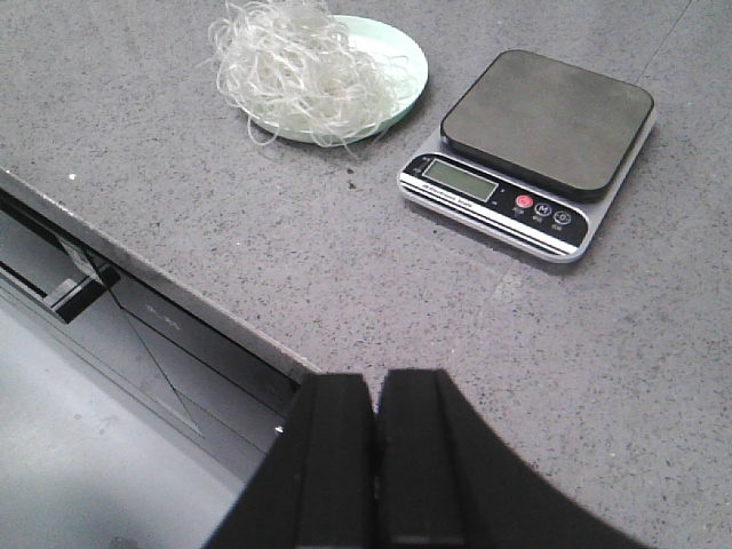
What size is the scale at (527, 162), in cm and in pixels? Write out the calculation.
Actual size ≈ 14.2 cm
Edge pixels: (452, 107), (618, 190)
Size in pixels = √((618 − 452)² + (190 − 107)²) = 186 px
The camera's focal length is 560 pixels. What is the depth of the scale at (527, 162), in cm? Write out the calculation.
Depth = focal length × actual size / size in pixels = 560 × 14.2 / 186 = 42.8 cm
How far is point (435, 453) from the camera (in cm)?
8.8
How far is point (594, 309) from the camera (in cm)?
38.2
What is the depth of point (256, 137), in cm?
49.7
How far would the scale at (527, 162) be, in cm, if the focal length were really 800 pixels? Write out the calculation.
Depth = focal length × actual size / size in pixels = 800 × 14.2 / 186 = 61.1 cm
